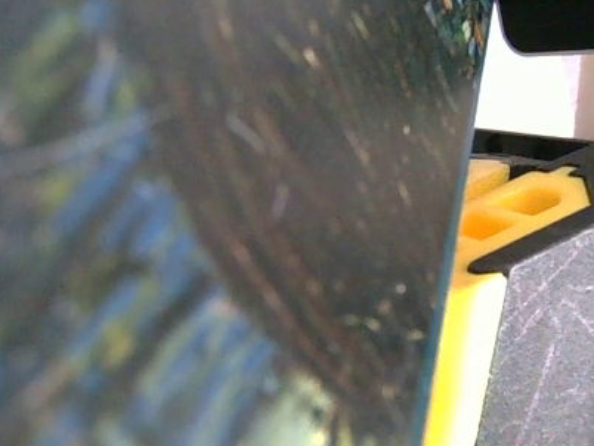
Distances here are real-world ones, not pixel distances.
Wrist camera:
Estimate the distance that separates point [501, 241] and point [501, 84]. approx. 33.4 centimetres
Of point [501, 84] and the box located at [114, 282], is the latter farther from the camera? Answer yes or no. no
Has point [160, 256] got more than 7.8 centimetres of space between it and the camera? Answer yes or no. no
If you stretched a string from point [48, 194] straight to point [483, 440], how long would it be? approx. 7.4 centimetres
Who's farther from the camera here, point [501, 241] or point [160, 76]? point [501, 241]
